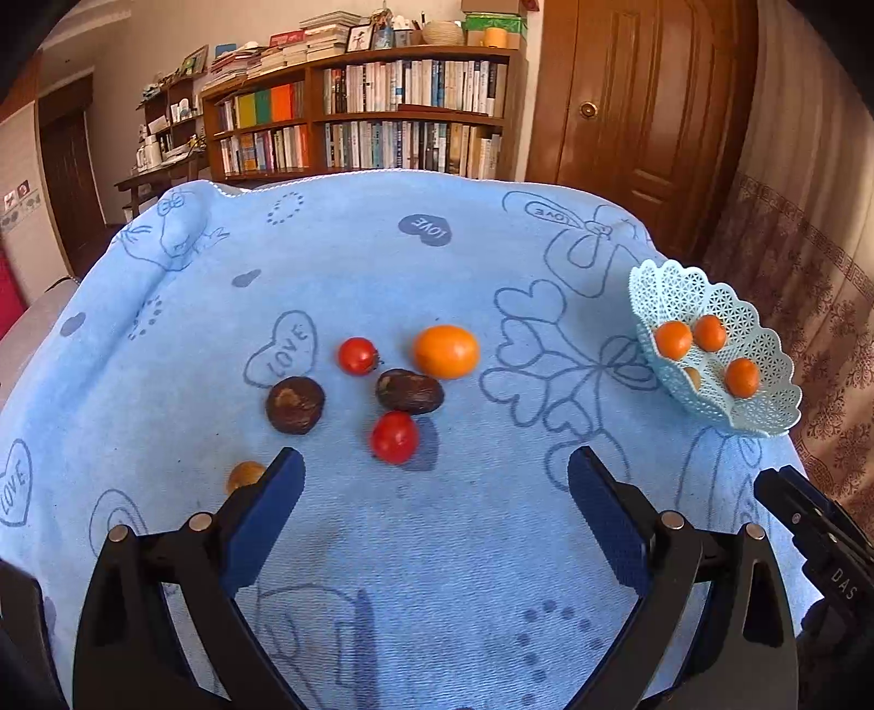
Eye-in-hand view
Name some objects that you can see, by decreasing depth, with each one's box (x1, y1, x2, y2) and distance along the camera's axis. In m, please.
1. book: [236, 94, 256, 128]; 1.138 m
2. book: [269, 84, 293, 122]; 1.123 m
3. wooden bookshelf: [200, 45, 527, 184]; 1.070 m
4. book: [447, 123, 462, 175]; 1.010 m
5. orange fruit: [694, 315, 727, 352]; 0.250 m
6. orange fruit: [654, 321, 693, 360]; 0.236 m
7. red cherry tomato: [338, 337, 379, 376]; 0.220 m
8. orange fruit: [412, 324, 480, 379]; 0.216 m
9. dark brown date: [376, 369, 444, 415]; 0.190 m
10. dark brown date: [265, 376, 325, 435]; 0.186 m
11. red cherry tomato: [370, 411, 419, 465]; 0.175 m

